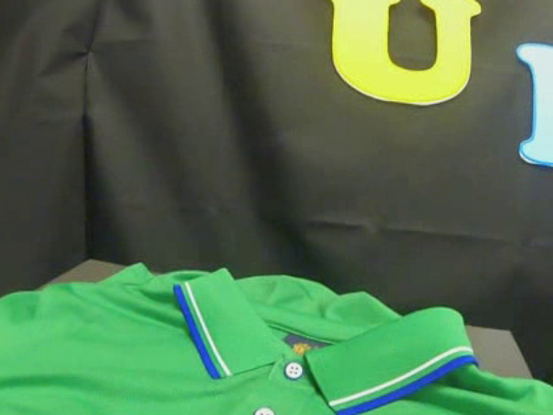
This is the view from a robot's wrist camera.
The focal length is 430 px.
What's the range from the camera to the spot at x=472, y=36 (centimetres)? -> 75.9 cm
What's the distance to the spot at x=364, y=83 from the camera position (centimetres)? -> 79.7 cm
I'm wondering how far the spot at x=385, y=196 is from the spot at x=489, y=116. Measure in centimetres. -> 28.7 cm
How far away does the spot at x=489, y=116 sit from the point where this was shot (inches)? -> 30.0 in
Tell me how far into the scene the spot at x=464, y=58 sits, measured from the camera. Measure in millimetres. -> 768 mm
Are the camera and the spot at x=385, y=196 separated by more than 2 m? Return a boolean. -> false
